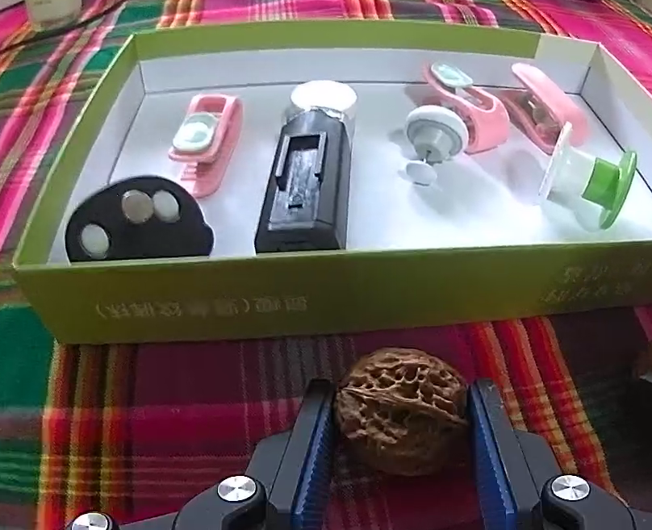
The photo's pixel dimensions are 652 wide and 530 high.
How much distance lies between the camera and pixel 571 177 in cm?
16.5

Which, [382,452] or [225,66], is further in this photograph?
[225,66]

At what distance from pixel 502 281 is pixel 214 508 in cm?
9.4

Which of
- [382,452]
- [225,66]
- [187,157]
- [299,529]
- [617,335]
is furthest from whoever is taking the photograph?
[225,66]

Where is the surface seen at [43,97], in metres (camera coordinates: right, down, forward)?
(-0.165, -0.094, 0.241)

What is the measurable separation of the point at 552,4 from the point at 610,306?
0.34m

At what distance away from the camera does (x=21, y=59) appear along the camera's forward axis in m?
0.28

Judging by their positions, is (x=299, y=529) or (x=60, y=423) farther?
(x=60, y=423)

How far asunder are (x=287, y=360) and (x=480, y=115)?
0.12 m

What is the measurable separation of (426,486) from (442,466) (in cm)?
1.5

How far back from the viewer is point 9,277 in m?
0.16

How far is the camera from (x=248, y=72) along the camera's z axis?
22.7 cm

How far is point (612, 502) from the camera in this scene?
6.6 cm

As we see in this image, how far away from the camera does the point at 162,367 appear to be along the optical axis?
138 mm

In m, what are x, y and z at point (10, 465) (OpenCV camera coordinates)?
(-0.094, 0.057, 0.115)

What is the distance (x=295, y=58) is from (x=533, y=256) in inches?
6.17

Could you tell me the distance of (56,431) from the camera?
4.85 inches

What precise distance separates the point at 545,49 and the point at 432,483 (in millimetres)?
217

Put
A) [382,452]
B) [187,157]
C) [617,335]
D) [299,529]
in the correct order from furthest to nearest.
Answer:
[187,157] > [617,335] > [382,452] > [299,529]

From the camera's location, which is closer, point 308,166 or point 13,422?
point 13,422

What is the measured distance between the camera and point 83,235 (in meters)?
0.14

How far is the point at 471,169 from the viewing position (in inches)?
7.70

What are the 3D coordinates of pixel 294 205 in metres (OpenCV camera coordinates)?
(-0.010, -0.018, 0.150)
